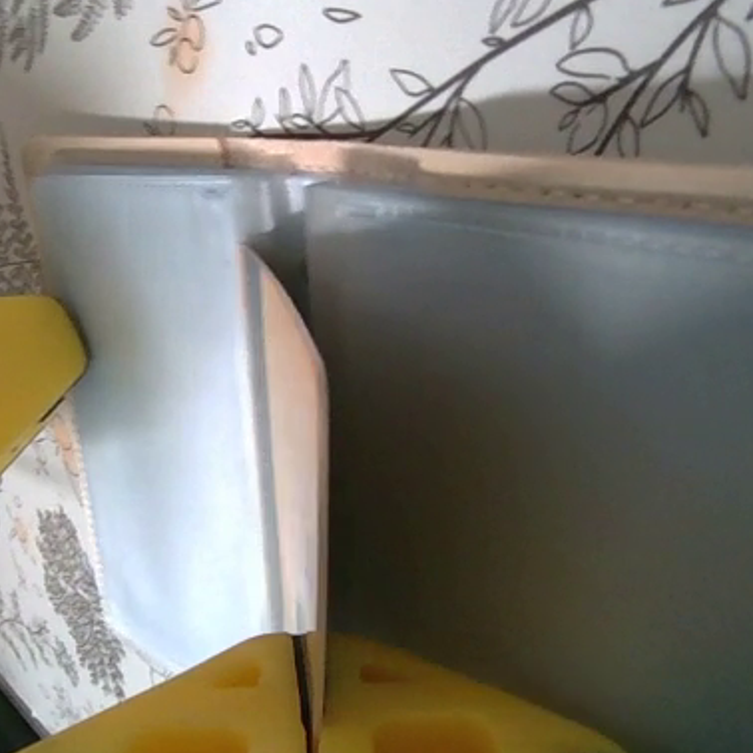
the depth at the credit card located at 285,437, in inches? Use a full sentence.
Along the camera's viewing axis, the credit card located at 285,437 is 4.0 inches out.

To aim at the credit card located at 285,437, where should the TCP go, across and up or down, in inches? Use a full sentence.
To face the credit card located at 285,437 head-on, the hand should translate 0.1 inches to the left and 0.9 inches up.

